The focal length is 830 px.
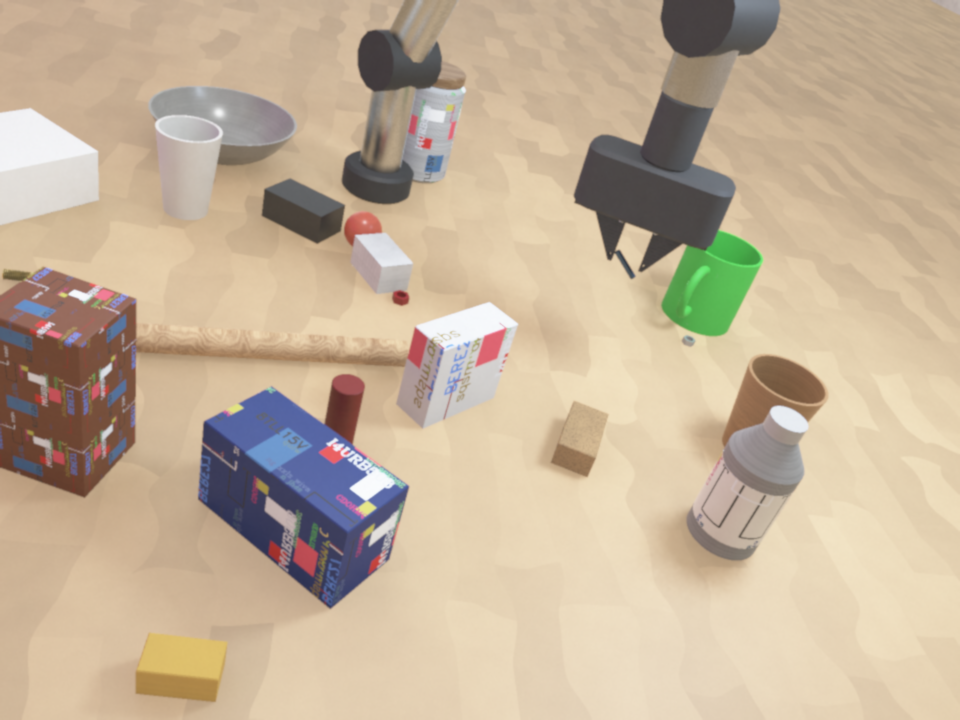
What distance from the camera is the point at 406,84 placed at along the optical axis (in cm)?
97.0

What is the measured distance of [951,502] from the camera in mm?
831

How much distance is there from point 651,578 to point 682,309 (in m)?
0.378

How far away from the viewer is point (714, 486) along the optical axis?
673mm

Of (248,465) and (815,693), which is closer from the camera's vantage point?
(248,465)

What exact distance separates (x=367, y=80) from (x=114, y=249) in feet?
1.148

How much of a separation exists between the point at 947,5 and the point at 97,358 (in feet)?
17.546

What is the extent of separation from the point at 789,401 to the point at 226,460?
47.9 cm

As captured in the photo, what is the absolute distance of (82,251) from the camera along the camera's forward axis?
0.810 m

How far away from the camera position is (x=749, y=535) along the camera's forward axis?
0.670 m

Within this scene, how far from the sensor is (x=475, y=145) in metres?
1.281

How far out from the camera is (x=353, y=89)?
1.345 m

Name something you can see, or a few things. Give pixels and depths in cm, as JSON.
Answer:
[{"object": "bottle", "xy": [749, 486], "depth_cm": 64.5}, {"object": "cup", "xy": [187, 164], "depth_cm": 85.8}]

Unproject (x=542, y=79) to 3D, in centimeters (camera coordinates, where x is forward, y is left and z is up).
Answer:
(164.7, -12.3, 55.4)

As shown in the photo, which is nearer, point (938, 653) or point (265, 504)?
point (265, 504)

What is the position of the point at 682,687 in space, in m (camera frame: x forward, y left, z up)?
(0.575, -0.140, -0.226)

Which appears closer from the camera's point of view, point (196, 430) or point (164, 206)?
point (196, 430)

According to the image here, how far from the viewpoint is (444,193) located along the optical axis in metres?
1.116
